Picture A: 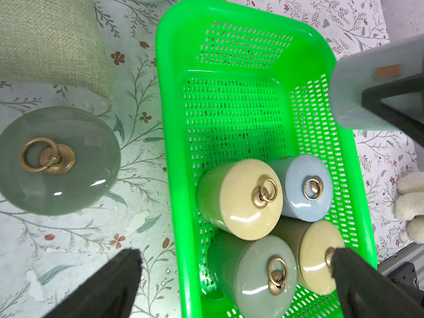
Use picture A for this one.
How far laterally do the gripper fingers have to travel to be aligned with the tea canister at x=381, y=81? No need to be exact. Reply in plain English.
118 mm right to line up with the tea canister at x=381, y=81.

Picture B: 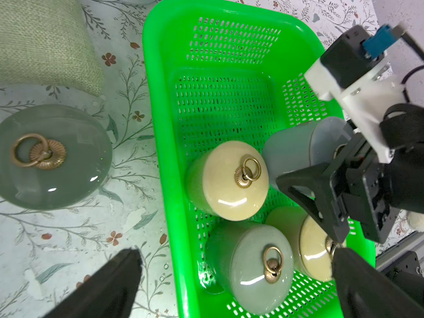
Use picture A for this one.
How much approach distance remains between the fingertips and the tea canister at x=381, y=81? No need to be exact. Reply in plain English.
It's 121 mm.

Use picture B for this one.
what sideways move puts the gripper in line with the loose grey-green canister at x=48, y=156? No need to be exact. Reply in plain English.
Around 141 mm left.

